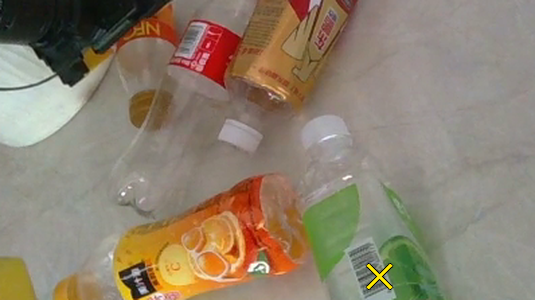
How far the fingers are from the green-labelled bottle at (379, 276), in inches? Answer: 7.6 inches
